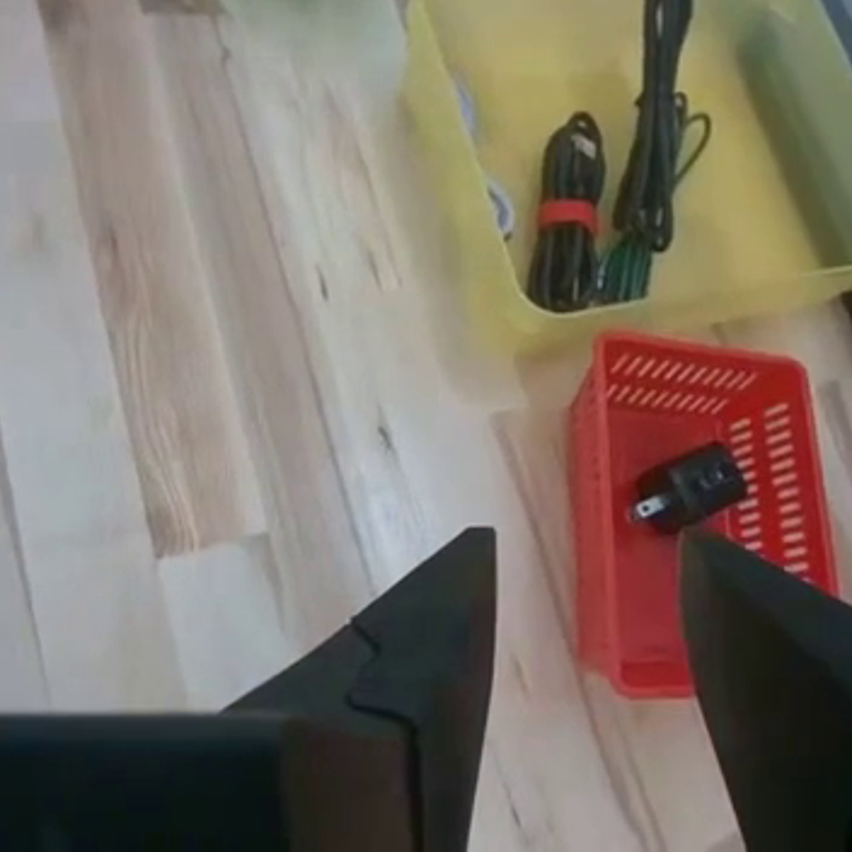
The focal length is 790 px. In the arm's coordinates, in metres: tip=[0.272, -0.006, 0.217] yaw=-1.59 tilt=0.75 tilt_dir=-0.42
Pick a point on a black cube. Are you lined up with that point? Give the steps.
Black cube: pixel (681, 487)
Spot straight below the gripper: (342, 639)
Gap right in the picture: about 0.146 m
Gap up in the picture: about 0.070 m
Picture right, in the arm's axes = (cos(yaw), sin(yaw)) = (cos(-1.59), sin(-1.59)) = (-0.019, -1.000)
Picture up, in the arm's axes = (-sin(yaw), cos(yaw)) = (1.000, -0.019)
Move = gap right * picture right + gap up * picture up = 0.146 * (-0.019, -1.000) + 0.070 * (1.000, -0.019) = (0.067, -0.147) m
Goal = tip + move = (0.272, -0.006) + (0.067, -0.147) = (0.339, -0.153) m
Distance to move = sqrt(0.067^2 + (-0.147)^2) = 0.162 m
Lined up (within 0.02 m)? 0.162 >= 0.02, so no
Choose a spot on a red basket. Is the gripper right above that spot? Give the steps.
Red basket: pixel (732, 504)
Spot straight below the gripper: (342, 639)
Gap right in the picture: about 0.190 m
Gap up in the picture: about 0.071 m
Picture right, in the arm's axes = (cos(yaw), sin(yaw)) = (cos(-1.59), sin(-1.59)) = (-0.019, -1.000)
Picture up, in the arm's axes = (-sin(yaw), cos(yaw)) = (1.000, -0.019)
Move = gap right * picture right + gap up * picture up = 0.190 * (-0.019, -1.000) + 0.071 * (1.000, -0.019) = (0.067, -0.191) m
Goal = tip + move = (0.272, -0.006) + (0.067, -0.191) = (0.339, -0.197) m
Distance to move = sqrt(0.067^2 + (-0.191)^2) = 0.202 m
Lined up (within 0.02 m)? 0.202 >= 0.02, so no
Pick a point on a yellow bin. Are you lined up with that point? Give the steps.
Yellow bin: pixel (841, 199)
Spot straight below the gripper: (342, 639)
Gap right in the picture: about 0.272 m
Gap up in the picture: about 0.258 m
Picture right, in the arm's axes = (cos(yaw), sin(yaw)) = (cos(-1.59), sin(-1.59)) = (-0.019, -1.000)
Picture up, in the arm's axes = (-sin(yaw), cos(yaw)) = (1.000, -0.019)
Move = gap right * picture right + gap up * picture up = 0.272 * (-0.019, -1.000) + 0.258 * (1.000, -0.019) = (0.253, -0.277) m
Goal = tip + move = (0.272, -0.006) + (0.253, -0.277) = (0.525, -0.283) m
Distance to move = sqrt(0.253^2 + (-0.277)^2) = 0.375 m
Lined up (within 0.02 m)? 0.375 >= 0.02, so no
